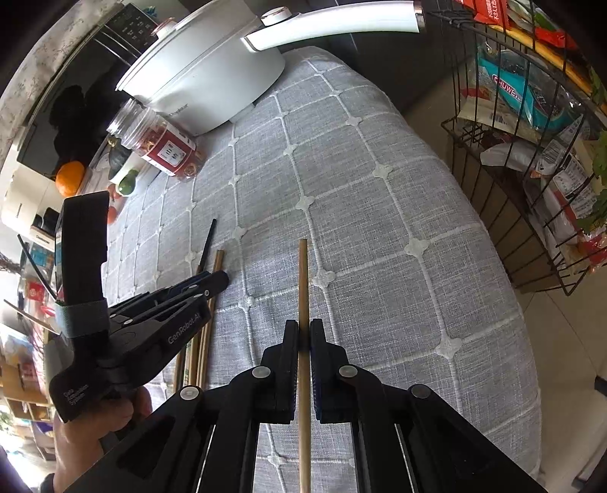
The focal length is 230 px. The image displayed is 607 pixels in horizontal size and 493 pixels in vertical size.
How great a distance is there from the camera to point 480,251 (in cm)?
12.7

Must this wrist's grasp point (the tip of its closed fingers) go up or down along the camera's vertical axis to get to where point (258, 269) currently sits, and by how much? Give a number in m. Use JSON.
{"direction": "up", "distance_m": 0.034}

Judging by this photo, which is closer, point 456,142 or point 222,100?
point 222,100

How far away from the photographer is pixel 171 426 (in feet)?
0.164

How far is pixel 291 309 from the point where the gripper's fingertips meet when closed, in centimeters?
4.9

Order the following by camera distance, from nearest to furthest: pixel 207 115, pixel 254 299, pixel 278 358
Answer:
pixel 278 358 < pixel 254 299 < pixel 207 115

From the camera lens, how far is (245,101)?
0.255m

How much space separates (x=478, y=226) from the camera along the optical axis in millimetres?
133

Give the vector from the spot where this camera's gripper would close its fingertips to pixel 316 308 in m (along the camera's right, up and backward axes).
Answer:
(0.007, 0.007, -0.039)

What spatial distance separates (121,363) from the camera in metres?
0.078

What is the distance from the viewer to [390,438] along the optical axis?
0.045m

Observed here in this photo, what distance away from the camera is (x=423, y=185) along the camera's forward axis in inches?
6.13

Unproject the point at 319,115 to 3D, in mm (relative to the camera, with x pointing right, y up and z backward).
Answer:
(15, 166, -217)

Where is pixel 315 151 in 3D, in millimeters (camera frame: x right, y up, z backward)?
(9, 111, -206)

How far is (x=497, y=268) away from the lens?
0.395ft

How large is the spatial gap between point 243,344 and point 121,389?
11.3 cm

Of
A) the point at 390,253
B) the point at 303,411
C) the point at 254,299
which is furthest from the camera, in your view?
the point at 254,299

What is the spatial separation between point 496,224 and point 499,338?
0.273 meters

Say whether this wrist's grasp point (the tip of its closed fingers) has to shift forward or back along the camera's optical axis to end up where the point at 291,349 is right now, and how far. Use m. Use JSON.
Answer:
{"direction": "back", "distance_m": 0.039}

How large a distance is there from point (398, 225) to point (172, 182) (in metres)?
0.333

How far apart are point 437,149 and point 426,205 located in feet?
1.436

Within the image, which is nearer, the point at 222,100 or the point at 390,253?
the point at 390,253

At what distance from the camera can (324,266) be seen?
0.571 ft

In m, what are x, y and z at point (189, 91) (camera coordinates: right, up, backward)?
(-0.146, 0.222, -0.205)

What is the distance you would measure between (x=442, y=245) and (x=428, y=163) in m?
0.073

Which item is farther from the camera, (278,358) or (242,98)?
(242,98)

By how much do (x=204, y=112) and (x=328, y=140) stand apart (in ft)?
0.618
